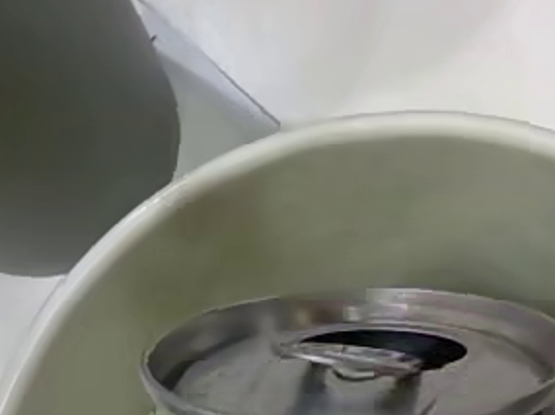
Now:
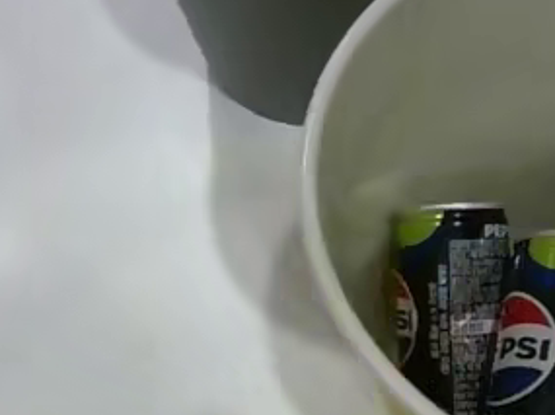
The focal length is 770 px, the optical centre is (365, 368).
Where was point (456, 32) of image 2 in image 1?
[139, 319]
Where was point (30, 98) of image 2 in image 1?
out of view
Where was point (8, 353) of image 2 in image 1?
out of view
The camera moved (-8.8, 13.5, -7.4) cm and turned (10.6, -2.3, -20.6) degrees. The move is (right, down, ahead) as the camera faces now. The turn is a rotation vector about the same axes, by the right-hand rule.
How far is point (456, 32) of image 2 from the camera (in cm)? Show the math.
Same point in image 1: (139, 319)
Lens distortion: small
Corrected for the turn = (139, 319) rotated by (-10.6, 2.3, 20.6) degrees = (178, 388)
Parallax in y = 388 − 32 = 356 px
Pixels from centre = 388 − 368 = 20 px
Depth = (focal length × move down − pixels from centre × move ahead) / parallax = (770 × 13.5 − 20 × (-7.4)) / 356 = (10395 − (-148)) / 356 = 10543 / 356 = 29.6 cm
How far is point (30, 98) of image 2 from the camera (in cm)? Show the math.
Same point in image 1: out of view, so can't triangulate
Estimated depth ≈ 51.5 cm
